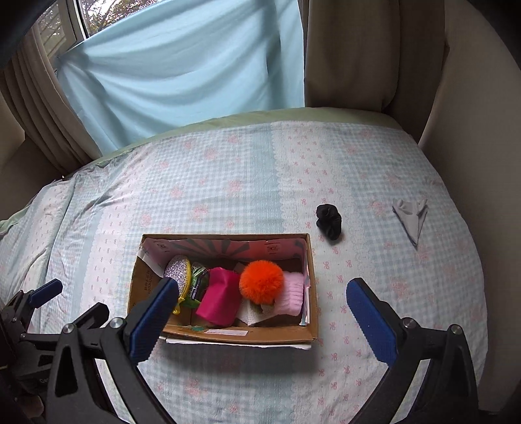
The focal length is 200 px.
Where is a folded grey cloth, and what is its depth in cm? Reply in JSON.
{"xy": [411, 215], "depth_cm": 39.6}
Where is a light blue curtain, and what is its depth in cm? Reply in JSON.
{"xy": [182, 65], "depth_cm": 64.7}
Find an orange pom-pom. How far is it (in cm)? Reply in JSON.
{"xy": [262, 280], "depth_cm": 30.6}
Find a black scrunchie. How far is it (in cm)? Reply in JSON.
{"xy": [330, 222], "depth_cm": 39.8}
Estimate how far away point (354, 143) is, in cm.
54.1
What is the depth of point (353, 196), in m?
0.454
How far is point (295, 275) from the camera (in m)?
0.351
